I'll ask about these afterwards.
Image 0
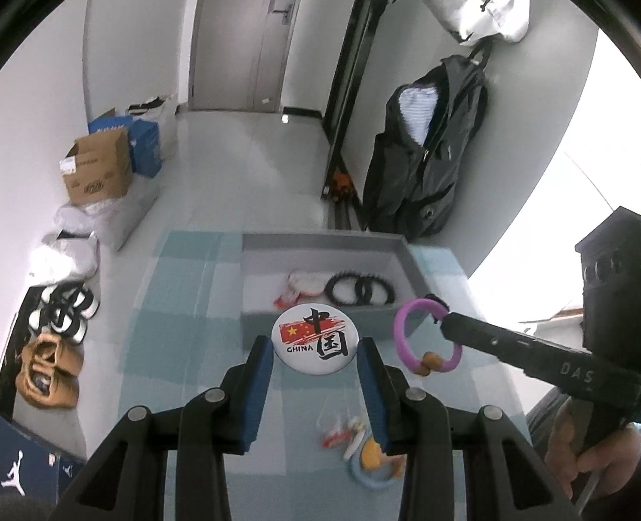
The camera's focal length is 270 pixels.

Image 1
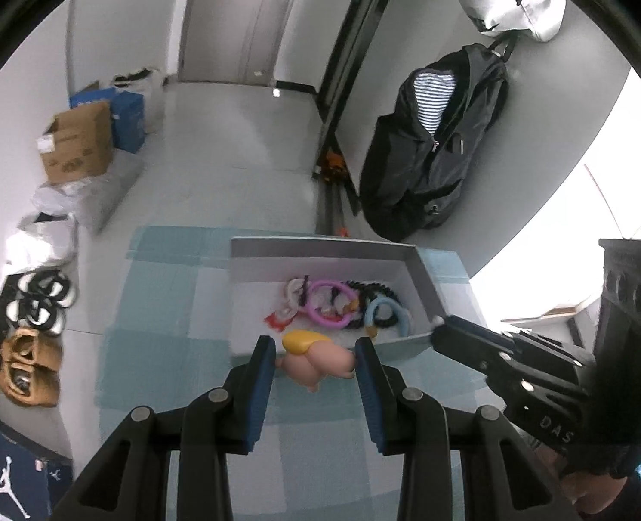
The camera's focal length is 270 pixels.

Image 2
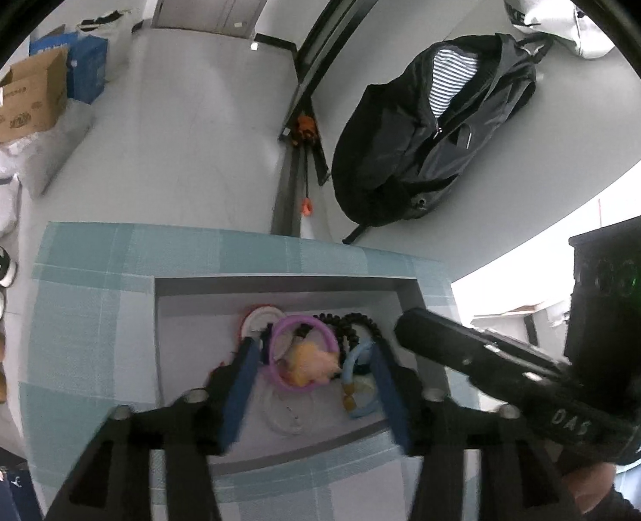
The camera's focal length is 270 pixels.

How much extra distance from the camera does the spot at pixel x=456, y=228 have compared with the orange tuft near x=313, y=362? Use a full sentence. Relative to the orange tuft near x=313, y=362, the spot at pixel x=456, y=228 is further back by 11.0 in.
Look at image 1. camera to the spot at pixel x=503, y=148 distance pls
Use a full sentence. The z-distance from the camera to the spot at pixel x=503, y=148 is 15.1 in.
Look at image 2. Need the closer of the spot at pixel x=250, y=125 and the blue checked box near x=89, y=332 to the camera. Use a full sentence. Out of the spot at pixel x=250, y=125 and the blue checked box near x=89, y=332, closest to the camera is the blue checked box near x=89, y=332.
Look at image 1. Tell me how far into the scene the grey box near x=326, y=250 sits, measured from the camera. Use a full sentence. The distance between the lens and the grey box near x=326, y=250 is 9.3 in.
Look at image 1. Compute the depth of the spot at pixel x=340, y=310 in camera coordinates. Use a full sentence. From where the picture was taken, the spot at pixel x=340, y=310 is about 9.9 in away.
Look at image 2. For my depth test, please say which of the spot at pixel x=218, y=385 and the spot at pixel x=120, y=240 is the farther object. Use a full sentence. Comparing how far the spot at pixel x=218, y=385 and the spot at pixel x=120, y=240 are from the camera, the farther is the spot at pixel x=120, y=240.
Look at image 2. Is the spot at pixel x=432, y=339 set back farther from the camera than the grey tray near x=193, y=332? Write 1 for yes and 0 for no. 0
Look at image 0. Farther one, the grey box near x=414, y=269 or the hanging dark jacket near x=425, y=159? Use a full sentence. Of the pair the grey box near x=414, y=269 and the hanging dark jacket near x=425, y=159, the one farther out is the hanging dark jacket.
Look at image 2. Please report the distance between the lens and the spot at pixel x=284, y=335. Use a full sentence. The spot at pixel x=284, y=335 is at a depth of 7.0 in.
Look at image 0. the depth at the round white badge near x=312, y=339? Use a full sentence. From the lens, the round white badge near x=312, y=339 is about 4.7 in away.
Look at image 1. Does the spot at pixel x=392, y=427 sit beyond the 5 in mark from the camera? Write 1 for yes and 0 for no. 0
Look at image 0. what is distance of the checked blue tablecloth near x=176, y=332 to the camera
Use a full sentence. From where the picture was taken, the checked blue tablecloth near x=176, y=332 is about 8.7 in away.
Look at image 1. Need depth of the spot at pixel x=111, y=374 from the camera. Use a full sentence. The photo places the spot at pixel x=111, y=374 at a depth of 5.9 in.
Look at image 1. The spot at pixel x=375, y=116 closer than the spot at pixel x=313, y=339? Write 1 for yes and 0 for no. 0
